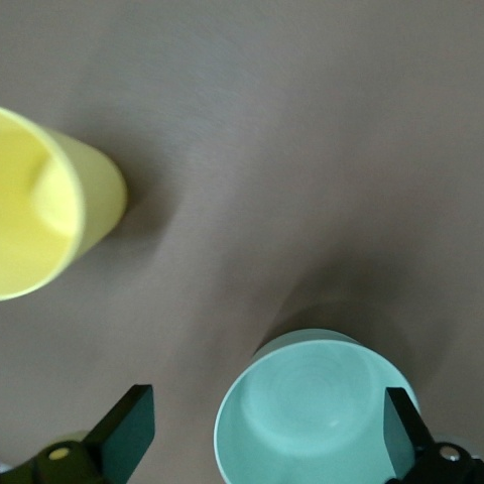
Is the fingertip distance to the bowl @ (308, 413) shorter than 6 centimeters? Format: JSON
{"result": false}
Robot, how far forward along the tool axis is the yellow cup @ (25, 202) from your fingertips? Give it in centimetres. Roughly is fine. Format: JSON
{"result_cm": 5}
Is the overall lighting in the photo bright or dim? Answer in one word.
Dim
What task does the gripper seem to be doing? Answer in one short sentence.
It seems to be reaching for or picking up a light blue-green cup.
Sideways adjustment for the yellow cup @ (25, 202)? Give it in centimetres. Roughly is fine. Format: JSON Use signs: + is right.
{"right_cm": -13}
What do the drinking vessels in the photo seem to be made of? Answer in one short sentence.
They seem to be made of plastic.
